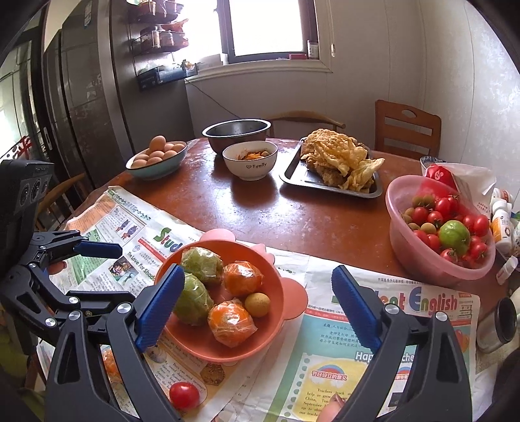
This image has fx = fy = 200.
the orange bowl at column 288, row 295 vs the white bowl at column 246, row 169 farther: white bowl
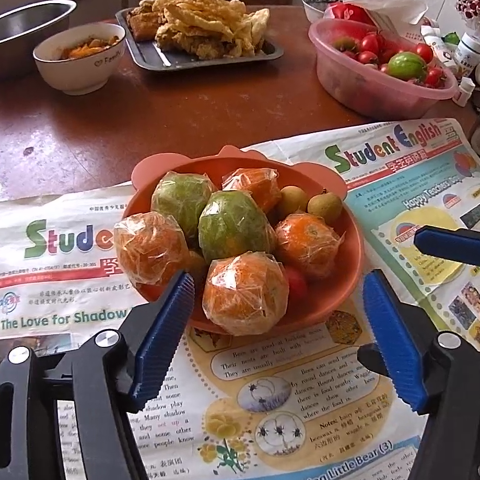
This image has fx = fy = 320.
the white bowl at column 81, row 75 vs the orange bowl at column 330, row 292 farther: white bowl
